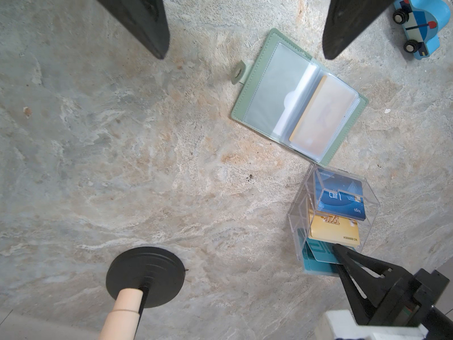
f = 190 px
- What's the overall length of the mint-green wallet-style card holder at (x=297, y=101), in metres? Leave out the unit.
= 0.173
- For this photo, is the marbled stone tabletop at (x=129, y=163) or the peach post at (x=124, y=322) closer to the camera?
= peach post
